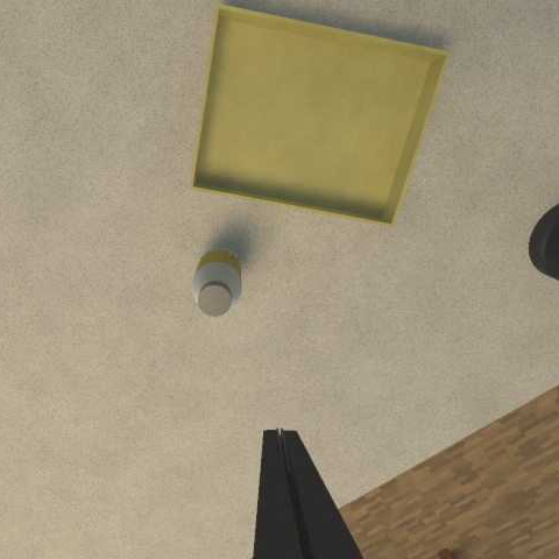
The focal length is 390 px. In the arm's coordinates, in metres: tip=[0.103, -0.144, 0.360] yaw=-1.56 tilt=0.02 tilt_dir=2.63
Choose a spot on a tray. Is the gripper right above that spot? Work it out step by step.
Tray: pixel (312, 115)
Going straight down, the gripper lands at: (249, 224)
Offset right in the image: about 0.060 m
Offset up in the image: about 0.110 m
Image right, in the arm's axes = (cos(yaw), sin(yaw)) = (cos(-1.56), sin(-1.56)) = (0.011, -1.000)
Image up, in the arm's axes = (-sin(yaw), cos(yaw)) = (1.000, 0.011)
Move = offset right * image right + offset up * image up = 0.060 * (0.011, -1.000) + 0.110 * (1.000, 0.011) = (0.111, -0.059) m
Goal = tip + move = (0.103, -0.144) + (0.111, -0.059) = (0.214, -0.203) m
Length of the move = sqrt(0.111^2 + (-0.059)^2) = 0.126 m
Lined up (within 0.02 m)? 0.126 >= 0.02, so no
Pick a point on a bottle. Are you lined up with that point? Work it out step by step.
Bottle: pixel (217, 281)
Going straight down, the gripper lands at: (249, 224)
Offset right in the image: about -0.031 m
Offset up in the image: about -0.034 m
Image right, in the arm's axes = (cos(yaw), sin(yaw)) = (cos(-1.56), sin(-1.56)) = (0.011, -1.000)
Image up, in the arm's axes = (-sin(yaw), cos(yaw)) = (1.000, 0.011)
Move = offset right * image right + offset up * image up = -0.031 * (0.011, -1.000) + (-0.034) * (1.000, 0.011) = (-0.034, 0.031) m
Goal = tip + move = (0.103, -0.144) + (-0.034, 0.031) = (0.069, -0.113) m
Length of the move = sqrt((-0.034)^2 + 0.031^2) = 0.046 m
Lined up (within 0.02 m)? 0.046 >= 0.02, so no
